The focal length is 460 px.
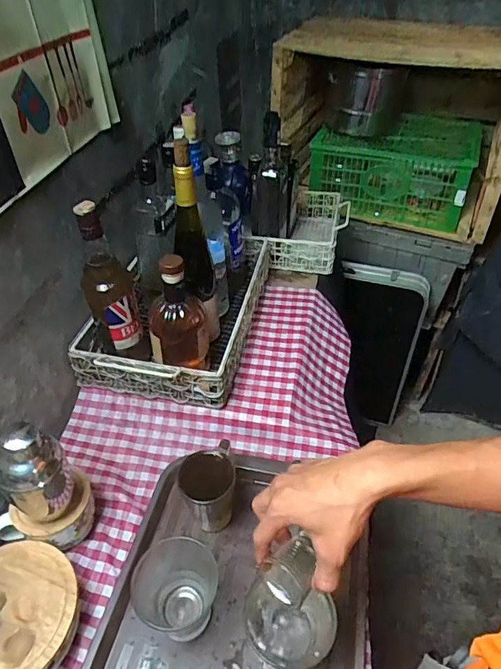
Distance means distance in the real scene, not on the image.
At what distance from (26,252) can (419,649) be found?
46.60 inches

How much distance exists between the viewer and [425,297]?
1.25 m

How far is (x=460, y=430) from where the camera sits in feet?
5.07

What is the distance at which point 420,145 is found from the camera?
1.14m

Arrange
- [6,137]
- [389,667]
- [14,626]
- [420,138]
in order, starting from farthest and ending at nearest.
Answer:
1. [420,138]
2. [389,667]
3. [6,137]
4. [14,626]

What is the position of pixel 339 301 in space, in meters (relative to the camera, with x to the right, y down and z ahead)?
(0.253, -0.094, 1.302)

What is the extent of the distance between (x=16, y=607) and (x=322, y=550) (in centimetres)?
38.0

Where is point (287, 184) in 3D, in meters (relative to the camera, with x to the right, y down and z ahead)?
(0.080, -0.321, 0.983)

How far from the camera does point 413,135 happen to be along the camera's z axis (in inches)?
45.58

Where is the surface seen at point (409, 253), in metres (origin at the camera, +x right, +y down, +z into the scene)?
(0.422, -0.216, 1.218)

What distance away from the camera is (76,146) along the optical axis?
27.47 inches

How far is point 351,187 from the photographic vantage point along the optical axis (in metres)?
1.22

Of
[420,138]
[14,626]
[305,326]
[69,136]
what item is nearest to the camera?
[14,626]

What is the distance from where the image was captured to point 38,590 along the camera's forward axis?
1.740 feet

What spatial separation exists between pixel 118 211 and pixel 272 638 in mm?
660

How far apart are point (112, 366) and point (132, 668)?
376mm

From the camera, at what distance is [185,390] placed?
0.71m

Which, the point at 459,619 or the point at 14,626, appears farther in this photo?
the point at 459,619

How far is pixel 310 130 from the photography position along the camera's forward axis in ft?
4.38

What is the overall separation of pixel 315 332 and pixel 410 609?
787mm

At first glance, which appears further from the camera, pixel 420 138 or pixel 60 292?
pixel 420 138

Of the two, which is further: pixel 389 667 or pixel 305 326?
pixel 389 667

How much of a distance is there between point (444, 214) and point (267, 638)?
1.05 metres
